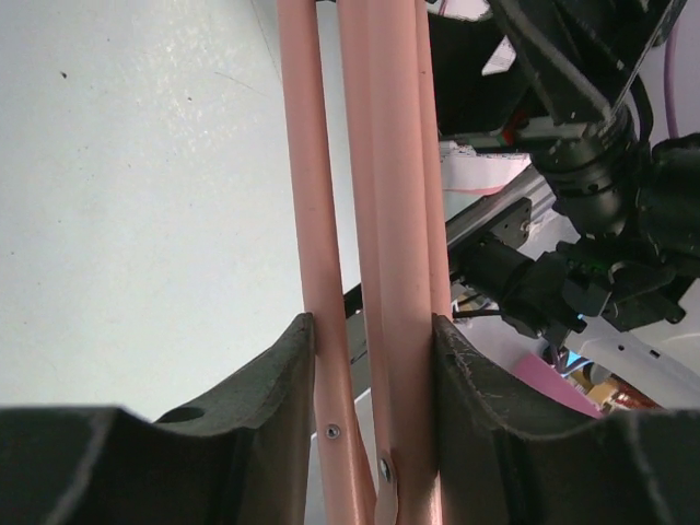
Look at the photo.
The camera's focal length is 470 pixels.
Which sits in front relative to the camera, the spot at (x=521, y=213) or the spot at (x=158, y=364)? Tell me briefly.
Going with the spot at (x=158, y=364).

Say how much deeper the spot at (x=165, y=132) sits than the spot at (x=302, y=317). Round it. Tell me briefly.
Depth difference is 6 in.

The spot at (x=329, y=346) or the spot at (x=465, y=295): which one is nearer the camera? Tell me briefly.
That's the spot at (x=329, y=346).

Compute the depth of the spot at (x=412, y=65) in camera coordinates. Round it. Tell me briefly.
Somewhere near 4 in.

Judging from the image, how far is the spot at (x=158, y=364) from the spot at (x=521, y=213)? Round it. Tell me briefly.
Close to 17 in.

